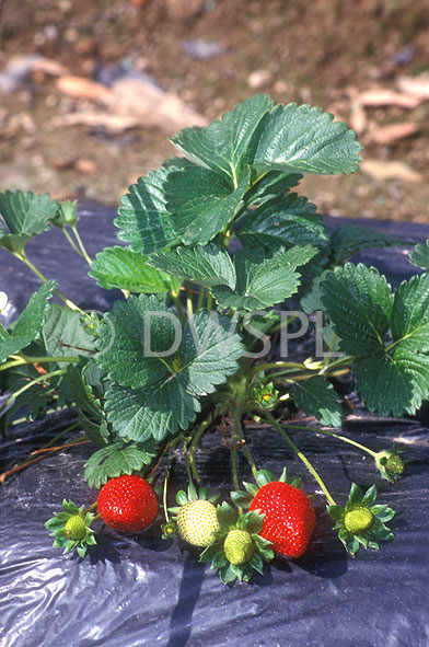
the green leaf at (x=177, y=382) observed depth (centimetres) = 53.8
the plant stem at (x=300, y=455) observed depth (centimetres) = 56.9
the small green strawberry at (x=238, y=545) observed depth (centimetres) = 49.7
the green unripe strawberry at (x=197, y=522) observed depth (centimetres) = 51.7
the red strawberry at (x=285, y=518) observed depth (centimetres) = 50.6
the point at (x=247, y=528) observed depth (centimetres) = 50.9
